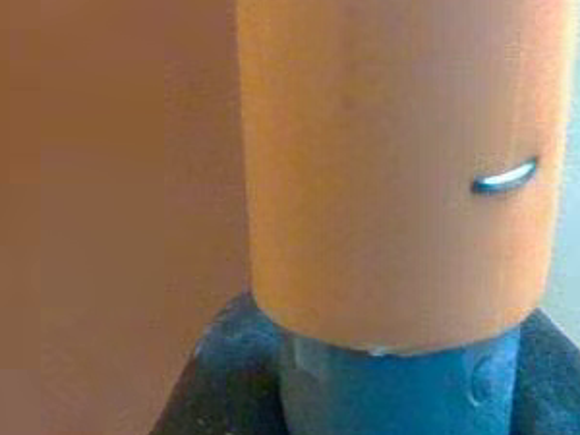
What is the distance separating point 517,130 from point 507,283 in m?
0.011

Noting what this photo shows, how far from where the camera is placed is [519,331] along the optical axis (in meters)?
0.063

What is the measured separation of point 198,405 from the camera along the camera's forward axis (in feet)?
0.226

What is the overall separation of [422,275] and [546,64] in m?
0.017

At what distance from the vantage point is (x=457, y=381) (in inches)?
2.35

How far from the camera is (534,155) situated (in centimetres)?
5.7

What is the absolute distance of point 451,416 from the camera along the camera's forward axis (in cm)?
6.1

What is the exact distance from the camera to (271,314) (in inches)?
2.46

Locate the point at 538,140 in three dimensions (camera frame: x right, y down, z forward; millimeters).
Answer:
(18, -5, 57)

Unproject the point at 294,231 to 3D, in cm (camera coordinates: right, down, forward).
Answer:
(0.0, 0.1, 5.9)

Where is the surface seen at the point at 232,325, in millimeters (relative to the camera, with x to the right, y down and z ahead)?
(-5, 11, 76)

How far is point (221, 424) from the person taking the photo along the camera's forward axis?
0.066 meters

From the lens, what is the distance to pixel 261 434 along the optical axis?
0.217ft

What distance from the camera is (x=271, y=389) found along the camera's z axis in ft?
0.230
